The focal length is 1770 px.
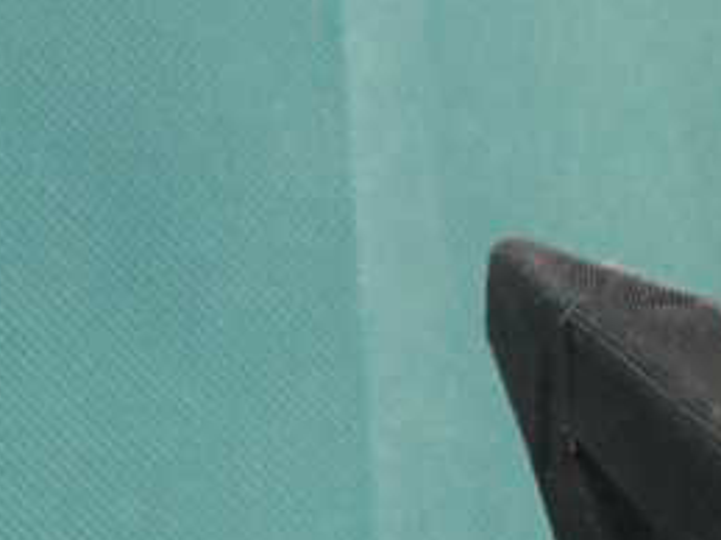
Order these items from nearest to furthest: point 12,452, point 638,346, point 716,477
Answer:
point 716,477, point 638,346, point 12,452

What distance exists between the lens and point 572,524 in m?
0.15

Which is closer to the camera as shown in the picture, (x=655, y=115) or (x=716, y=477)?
(x=716, y=477)

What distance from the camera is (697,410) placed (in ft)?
0.40

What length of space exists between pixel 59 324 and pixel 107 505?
0.083 feet

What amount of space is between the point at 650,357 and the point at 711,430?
0.048 ft

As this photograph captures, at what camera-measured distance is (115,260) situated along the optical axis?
0.24m

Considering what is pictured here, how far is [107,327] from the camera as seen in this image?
23.9cm

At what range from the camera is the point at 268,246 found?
243mm

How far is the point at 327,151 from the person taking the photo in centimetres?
24.5

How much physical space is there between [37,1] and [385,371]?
2.75 inches

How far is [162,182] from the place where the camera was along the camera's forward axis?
0.24 metres

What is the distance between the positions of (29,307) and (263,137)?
0.04 m

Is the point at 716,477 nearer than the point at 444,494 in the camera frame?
Yes

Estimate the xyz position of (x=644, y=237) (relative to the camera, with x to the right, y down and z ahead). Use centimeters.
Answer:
(3.9, -0.5, 25.2)

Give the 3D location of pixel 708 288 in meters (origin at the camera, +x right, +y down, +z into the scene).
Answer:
(0.048, 0.002, 0.253)

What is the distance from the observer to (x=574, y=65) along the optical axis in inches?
9.91

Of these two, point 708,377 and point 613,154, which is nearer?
point 708,377

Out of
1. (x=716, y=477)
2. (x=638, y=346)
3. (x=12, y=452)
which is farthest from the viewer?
(x=12, y=452)

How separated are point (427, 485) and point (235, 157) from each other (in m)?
0.05

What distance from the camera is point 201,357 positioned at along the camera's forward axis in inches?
9.49

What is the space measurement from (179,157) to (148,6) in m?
0.02

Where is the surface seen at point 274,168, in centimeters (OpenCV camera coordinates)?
(-1.2, -1.4, 24.4)
